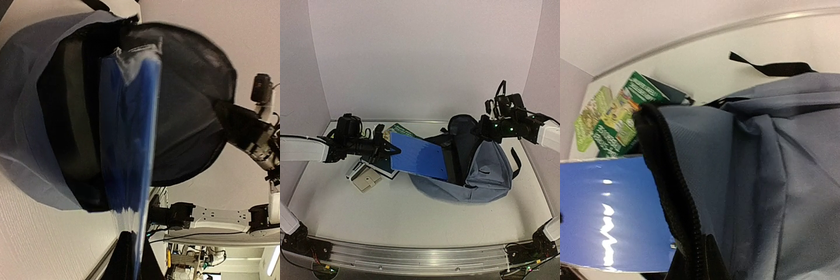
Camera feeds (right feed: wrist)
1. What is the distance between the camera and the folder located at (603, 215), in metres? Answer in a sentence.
The folder located at (603, 215) is at a depth of 0.239 metres.
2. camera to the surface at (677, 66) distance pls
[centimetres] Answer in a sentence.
Looking through the camera, the surface at (677, 66) is about 47.3 centimetres away.
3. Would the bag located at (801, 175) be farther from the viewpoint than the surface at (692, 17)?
no
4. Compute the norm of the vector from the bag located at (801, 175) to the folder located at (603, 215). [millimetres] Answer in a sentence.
Going straight from the bag located at (801, 175) to the folder located at (603, 215) covers 280 millimetres.
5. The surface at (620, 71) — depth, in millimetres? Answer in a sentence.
The camera sees the surface at (620, 71) at a depth of 624 millimetres.
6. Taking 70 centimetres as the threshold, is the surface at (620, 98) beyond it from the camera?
no
